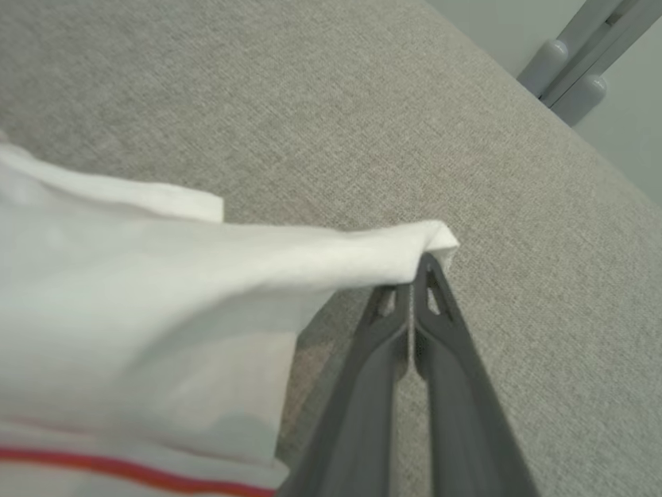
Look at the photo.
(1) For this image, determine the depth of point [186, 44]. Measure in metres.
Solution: About 0.154 metres from the camera.
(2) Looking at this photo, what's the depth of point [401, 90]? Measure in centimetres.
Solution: It's 17.7 centimetres away.
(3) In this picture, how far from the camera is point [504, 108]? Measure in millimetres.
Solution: Approximately 196 millimetres.
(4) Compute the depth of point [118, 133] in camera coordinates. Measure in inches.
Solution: 5.3 inches from the camera.
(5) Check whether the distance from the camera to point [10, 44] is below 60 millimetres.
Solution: No
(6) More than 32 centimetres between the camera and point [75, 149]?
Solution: No
